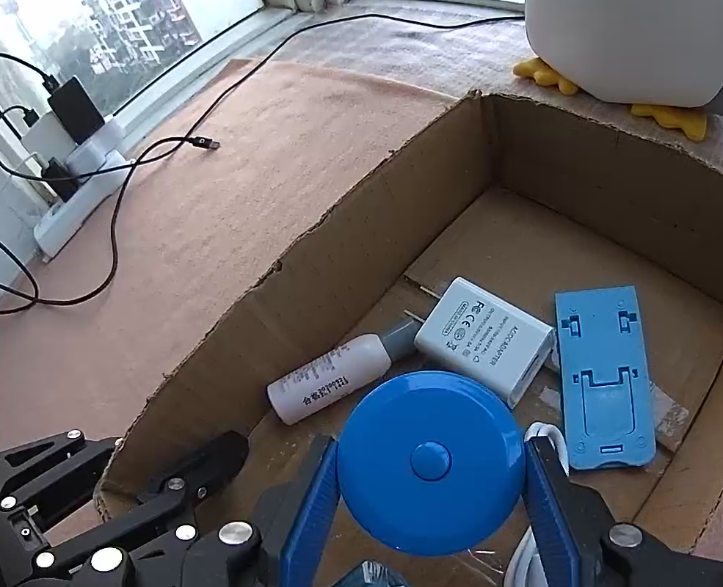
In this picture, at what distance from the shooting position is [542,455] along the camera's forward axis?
98 millimetres

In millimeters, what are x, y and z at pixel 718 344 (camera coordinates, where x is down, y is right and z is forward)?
(20, 157, 154)

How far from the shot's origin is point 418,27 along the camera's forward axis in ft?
1.358

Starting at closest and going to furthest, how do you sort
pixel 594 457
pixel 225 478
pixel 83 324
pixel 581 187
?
pixel 594 457 → pixel 225 478 → pixel 581 187 → pixel 83 324

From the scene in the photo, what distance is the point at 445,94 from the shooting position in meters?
0.316

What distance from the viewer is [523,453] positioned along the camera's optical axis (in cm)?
10.5

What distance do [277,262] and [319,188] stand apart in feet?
0.429

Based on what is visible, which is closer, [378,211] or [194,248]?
[378,211]

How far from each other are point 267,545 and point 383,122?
0.994ft

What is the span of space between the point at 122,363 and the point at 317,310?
0.163 metres

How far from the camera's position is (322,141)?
0.328m

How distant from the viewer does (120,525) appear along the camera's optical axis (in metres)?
0.126

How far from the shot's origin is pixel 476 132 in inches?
8.47

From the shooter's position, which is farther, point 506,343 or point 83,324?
point 83,324

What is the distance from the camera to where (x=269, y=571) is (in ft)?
0.225

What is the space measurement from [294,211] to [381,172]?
0.113m

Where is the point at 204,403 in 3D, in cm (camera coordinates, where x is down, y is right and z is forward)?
(4.5, -6.7, 18.0)

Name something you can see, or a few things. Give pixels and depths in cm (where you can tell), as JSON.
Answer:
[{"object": "white cable", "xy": [526, 576]}, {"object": "round blue tape measure", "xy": [427, 458], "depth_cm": 10.6}]
